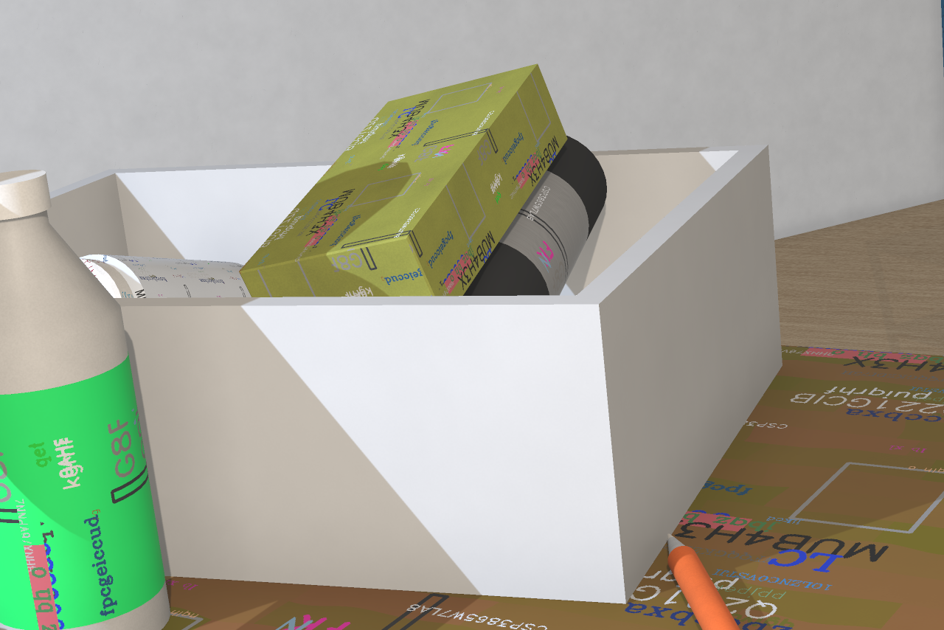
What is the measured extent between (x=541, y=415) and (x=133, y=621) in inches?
7.04

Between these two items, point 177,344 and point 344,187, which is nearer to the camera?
point 177,344

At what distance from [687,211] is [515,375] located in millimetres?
155

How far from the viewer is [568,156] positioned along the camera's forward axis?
2.959ft

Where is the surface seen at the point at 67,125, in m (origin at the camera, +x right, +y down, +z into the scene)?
(-0.725, -0.340, 3.205)

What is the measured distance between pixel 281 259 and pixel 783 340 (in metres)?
2.56

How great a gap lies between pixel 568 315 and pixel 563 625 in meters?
0.12

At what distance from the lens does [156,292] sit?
922 mm

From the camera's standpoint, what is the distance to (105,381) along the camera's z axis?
2.218 feet

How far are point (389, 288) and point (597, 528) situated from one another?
0.14 meters

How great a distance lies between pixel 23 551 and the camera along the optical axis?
678 millimetres

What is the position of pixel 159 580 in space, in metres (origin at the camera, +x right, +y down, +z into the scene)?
(-0.124, 0.106, 0.712)

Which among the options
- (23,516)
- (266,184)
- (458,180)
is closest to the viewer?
(23,516)

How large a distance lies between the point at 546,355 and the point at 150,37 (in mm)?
2697

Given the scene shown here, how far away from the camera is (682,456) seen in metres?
0.77

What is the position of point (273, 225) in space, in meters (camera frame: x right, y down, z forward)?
(-0.114, -0.052, 1.030)

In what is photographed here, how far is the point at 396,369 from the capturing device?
69.6cm

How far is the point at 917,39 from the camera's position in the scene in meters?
4.08

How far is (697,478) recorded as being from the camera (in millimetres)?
790

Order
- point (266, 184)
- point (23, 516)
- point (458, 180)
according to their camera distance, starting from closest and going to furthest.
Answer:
point (23, 516) → point (458, 180) → point (266, 184)

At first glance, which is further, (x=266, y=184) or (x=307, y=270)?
(x=266, y=184)

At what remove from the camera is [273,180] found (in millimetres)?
1021
